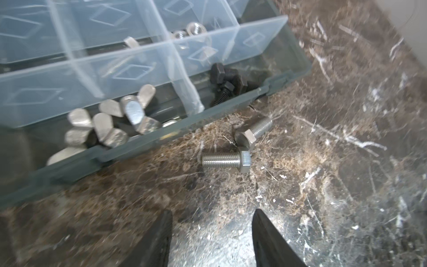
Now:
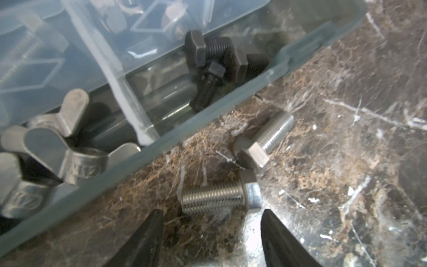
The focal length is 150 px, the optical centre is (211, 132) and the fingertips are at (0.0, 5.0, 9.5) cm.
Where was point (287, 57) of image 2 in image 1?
[268, 83]
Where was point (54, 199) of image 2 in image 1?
[130, 142]
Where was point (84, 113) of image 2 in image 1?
[150, 98]
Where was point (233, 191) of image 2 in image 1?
[234, 157]
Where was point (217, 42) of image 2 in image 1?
[230, 71]
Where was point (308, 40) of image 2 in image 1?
[280, 77]
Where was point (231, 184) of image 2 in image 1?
[233, 153]
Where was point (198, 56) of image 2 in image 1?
[219, 77]
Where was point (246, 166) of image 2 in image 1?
[242, 145]
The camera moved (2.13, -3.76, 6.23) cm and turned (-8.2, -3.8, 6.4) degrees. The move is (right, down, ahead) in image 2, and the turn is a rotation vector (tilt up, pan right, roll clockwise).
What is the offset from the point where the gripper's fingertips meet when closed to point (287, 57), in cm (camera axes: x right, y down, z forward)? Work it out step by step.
Same point in image 1: (268, 83)
Lens distortion: small
Corrected for the turn = (268, 83) rotated by (8.2, 3.8, -6.4) degrees = (276, 49)
Disparity in x = 276 - 287 = -11 px
Pixels from centre = 276 - 211 = 65 px
Depth = (focal length * move right - pixels from centre * move ahead) / disparity = (150 * 2.13 - 65 * 6.23) / (-11) = (319.5 - 404.95) / (-11) = -85.45 / (-11) = 7.8 cm
Right of the camera ~ 3.9 cm
Down from the camera ~ -3.6 cm
From the fingertips = (right, down, depth) - fingertips = (3.9, -3.6, 7.8) - (0.0, 5.0, 9.5) = (3.9, -8.6, -1.7) cm
Between the fingers? no
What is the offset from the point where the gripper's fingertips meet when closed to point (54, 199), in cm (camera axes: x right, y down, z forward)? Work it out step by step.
Same point in image 1: (130, 142)
Lens distortion: small
Corrected for the turn = (130, 142) rotated by (8.2, 3.8, -6.4) degrees = (143, 129)
Disparity in x = 143 - 54 = 89 px
Pixels from centre = 143 - 211 = -68 px
Depth = (focal length * move right - pixels from centre * move ahead) / disparity = (150 * 2.13 - (-68) * 6.23) / 89 = (319.5 - (-423.64)) / 89 = 743.14 / 89 = 8.3 cm
Right of the camera ~ -8.7 cm
Down from the camera ~ 3.5 cm
From the fingertips = (right, down, depth) - fingertips = (-8.7, 3.5, 8.3) - (0.0, 5.0, 9.5) = (-8.7, -1.5, -1.2) cm
Between the fingers? no
